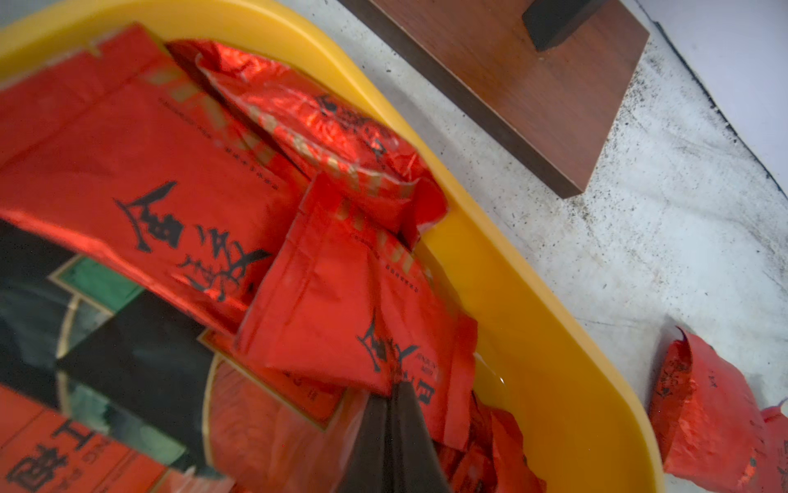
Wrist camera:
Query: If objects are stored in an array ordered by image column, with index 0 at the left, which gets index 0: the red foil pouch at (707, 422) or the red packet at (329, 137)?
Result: the red packet
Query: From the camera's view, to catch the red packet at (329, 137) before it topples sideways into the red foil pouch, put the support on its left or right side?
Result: right
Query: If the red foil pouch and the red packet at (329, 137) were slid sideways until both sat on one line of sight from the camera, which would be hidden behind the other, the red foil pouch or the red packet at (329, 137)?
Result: the red foil pouch
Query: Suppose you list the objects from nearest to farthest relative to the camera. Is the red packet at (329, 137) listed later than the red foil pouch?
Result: no
